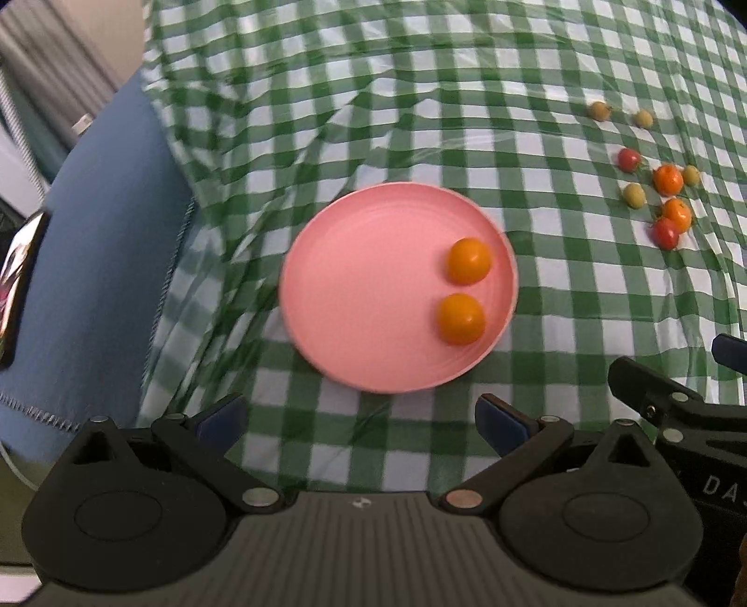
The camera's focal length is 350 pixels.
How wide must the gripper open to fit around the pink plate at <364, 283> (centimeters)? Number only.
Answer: 19.8
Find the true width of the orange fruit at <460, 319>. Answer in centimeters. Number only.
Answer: 3.7
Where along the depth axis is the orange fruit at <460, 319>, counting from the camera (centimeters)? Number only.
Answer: 25.0
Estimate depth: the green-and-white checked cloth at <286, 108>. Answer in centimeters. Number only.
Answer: 41.1
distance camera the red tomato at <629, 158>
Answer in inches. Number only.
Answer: 11.2
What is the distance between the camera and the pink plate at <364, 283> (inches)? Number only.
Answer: 12.0
